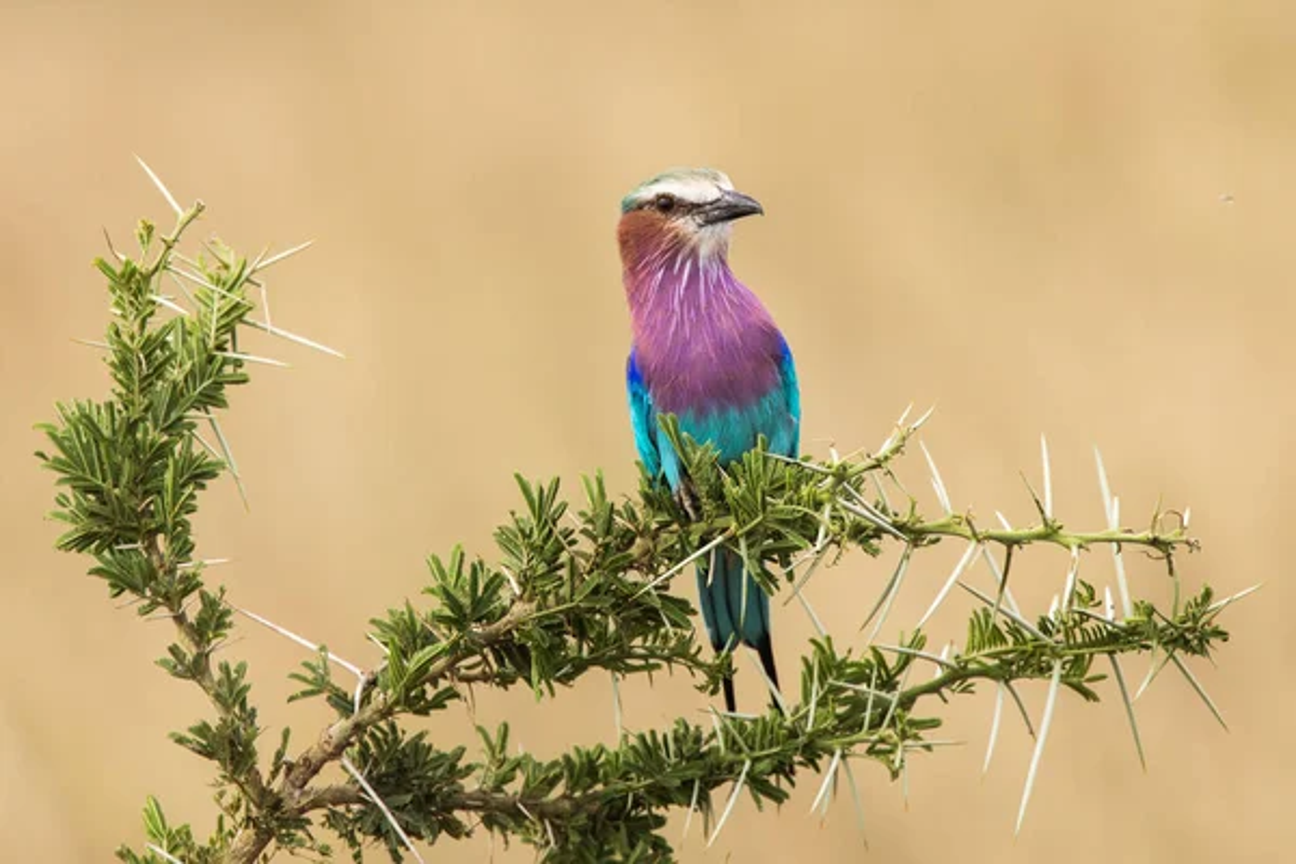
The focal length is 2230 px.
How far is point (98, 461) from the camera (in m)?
0.640
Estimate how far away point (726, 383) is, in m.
0.898
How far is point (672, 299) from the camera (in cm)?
90.9
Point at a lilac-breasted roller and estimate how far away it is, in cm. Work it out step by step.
Location: (705, 363)
Endpoints: (679, 169), (731, 709)
Apparent size = sqrt((731 - 679)^2 + (709 - 169)^2) = 542 px
Real size ≈ 22.0 cm
Depth = focal length * real size / apparent size = 2230 * 22.0 / 542 = 90.5 cm
